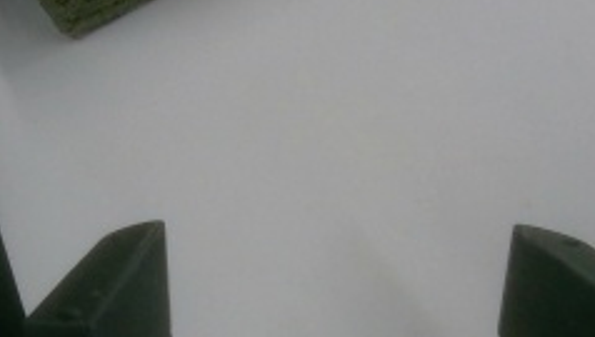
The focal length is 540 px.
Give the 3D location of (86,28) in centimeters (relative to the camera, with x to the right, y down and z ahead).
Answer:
(-13.1, -8.6, 34.2)

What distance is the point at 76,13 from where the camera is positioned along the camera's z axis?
333 mm

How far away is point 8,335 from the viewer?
27.9cm

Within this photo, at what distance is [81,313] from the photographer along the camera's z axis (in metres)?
0.07

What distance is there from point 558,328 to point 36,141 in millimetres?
275

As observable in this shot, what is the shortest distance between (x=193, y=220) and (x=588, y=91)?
0.602ft

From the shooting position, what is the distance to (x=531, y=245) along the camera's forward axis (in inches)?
3.69

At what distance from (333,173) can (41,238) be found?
0.14m

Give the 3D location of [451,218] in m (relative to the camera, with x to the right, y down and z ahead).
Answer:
(0.061, 0.020, 0.215)

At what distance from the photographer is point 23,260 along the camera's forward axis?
0.781ft

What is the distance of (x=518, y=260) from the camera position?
9.9 cm

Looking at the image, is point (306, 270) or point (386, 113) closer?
point (306, 270)

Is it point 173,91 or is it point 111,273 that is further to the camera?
point 173,91

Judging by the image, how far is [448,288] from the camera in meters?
0.20

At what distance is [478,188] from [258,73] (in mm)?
131

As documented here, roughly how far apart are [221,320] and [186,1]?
0.22 meters

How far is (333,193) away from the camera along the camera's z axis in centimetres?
23.3

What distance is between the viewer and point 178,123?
10.95 inches

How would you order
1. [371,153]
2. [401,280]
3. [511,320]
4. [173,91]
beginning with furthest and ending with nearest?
[173,91] → [371,153] → [401,280] → [511,320]

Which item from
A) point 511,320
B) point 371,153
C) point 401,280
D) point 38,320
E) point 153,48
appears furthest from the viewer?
point 153,48

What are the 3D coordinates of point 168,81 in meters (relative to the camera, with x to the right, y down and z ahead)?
(-0.071, -0.047, 0.301)

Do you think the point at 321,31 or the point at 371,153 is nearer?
the point at 371,153

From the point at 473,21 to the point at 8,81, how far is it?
267 millimetres
